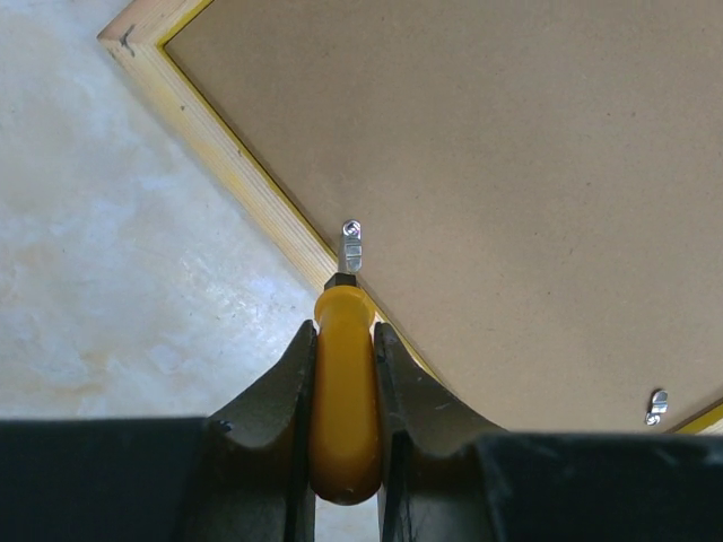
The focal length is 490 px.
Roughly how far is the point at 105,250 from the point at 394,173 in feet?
0.44

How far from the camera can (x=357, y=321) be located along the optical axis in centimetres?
13.4

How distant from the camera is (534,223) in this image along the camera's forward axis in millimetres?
225

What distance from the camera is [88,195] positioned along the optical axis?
0.21 meters

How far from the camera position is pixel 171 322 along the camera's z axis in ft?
0.77

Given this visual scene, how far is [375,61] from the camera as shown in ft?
0.64

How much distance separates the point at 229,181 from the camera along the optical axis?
212mm

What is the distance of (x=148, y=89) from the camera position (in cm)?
19.6

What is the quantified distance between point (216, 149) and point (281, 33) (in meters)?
0.05

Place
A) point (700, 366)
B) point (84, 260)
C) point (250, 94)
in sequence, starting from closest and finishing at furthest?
point (250, 94) < point (84, 260) < point (700, 366)

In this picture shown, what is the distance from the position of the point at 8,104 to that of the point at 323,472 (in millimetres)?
201

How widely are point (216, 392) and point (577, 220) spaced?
196 mm

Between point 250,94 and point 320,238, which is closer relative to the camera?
point 250,94

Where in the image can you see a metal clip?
[351,243]

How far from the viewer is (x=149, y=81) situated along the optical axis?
0.20 meters

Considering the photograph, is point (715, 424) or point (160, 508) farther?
point (715, 424)

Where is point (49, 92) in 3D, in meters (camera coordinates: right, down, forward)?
(-0.127, -0.073, 0.194)

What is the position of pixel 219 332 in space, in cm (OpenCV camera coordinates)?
(-7.0, 3.0, 23.9)
